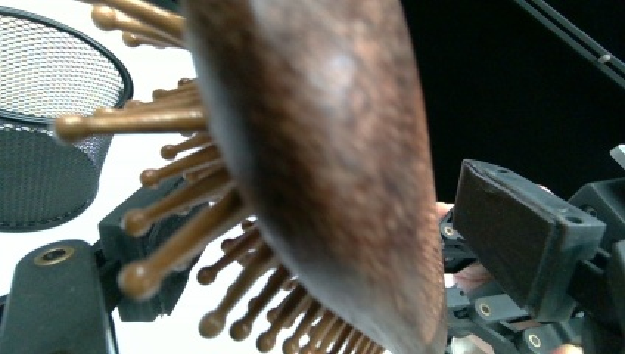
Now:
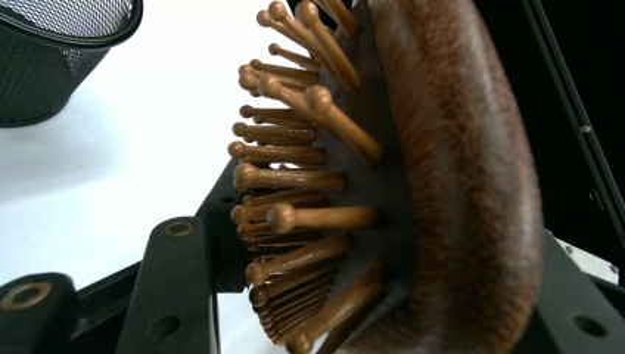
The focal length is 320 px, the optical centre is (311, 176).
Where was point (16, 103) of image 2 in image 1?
[55, 201]
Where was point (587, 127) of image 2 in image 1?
[606, 56]
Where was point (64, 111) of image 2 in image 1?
[97, 201]
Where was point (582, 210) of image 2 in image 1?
out of view
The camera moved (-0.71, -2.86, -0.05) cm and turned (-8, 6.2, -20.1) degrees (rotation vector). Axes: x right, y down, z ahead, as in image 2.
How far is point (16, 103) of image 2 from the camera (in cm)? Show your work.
Same point in image 1: (55, 201)
Lens distortion: small
With the camera's turn undone = (55, 201) rotated by (8, -6.2, 20.1) degrees = (3, 50)
Shift in y = 50 - 103 = -53 px
Pixels from centre = 50 - 176 = -126 px
Depth = (focal length · move down - pixels from centre · move ahead) / shift = (320 · (-2.86) - (-126) · (-0.05)) / (-53) = (-915.2 - 6.3) / (-53) = -921.5 / (-53) = 17.4 cm
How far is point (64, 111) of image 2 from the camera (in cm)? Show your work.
Same point in image 1: (97, 201)
Lens distortion: small
With the camera's turn undone = (97, 201) rotated by (8, -6.2, 20.1) degrees = (52, 68)
Shift in y = 68 - 111 = -43 px
Pixels from centre = 68 - 176 = -108 px
Depth = (focal length · move down - pixels from centre · move ahead) / shift = (320 · (-2.86) - (-108) · (-0.05)) / (-43) = (-915.2 - 5.4) / (-43) = -920.6 / (-43) = 21.4 cm
